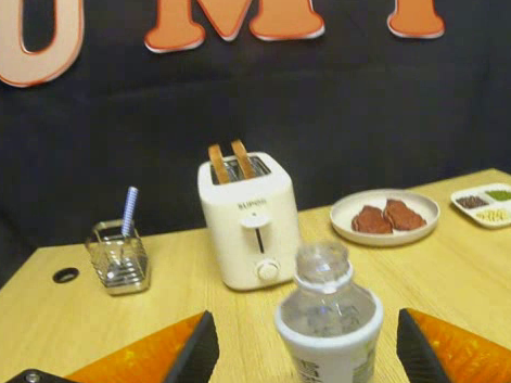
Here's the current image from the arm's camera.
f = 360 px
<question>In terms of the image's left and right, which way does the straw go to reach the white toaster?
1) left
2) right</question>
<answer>2) right</answer>
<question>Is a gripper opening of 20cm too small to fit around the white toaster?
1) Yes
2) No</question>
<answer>2) No</answer>
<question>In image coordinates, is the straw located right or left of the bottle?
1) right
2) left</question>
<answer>2) left</answer>
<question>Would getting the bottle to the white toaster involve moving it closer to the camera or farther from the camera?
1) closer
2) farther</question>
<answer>2) farther</answer>
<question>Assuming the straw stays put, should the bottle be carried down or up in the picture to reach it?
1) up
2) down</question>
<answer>1) up</answer>
